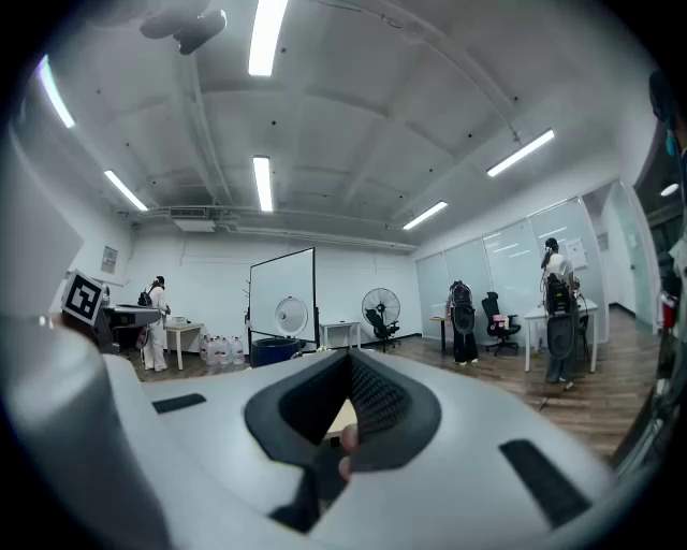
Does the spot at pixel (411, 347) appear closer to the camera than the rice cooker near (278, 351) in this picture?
No
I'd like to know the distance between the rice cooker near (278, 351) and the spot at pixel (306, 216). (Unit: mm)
~3822mm
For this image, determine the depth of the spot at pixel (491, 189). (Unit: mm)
Somewhere near 2675mm.
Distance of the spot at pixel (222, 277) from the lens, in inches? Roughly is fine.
Roughly 121in.
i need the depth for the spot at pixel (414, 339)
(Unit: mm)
Roughly 4157mm.
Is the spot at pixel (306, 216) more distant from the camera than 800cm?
No
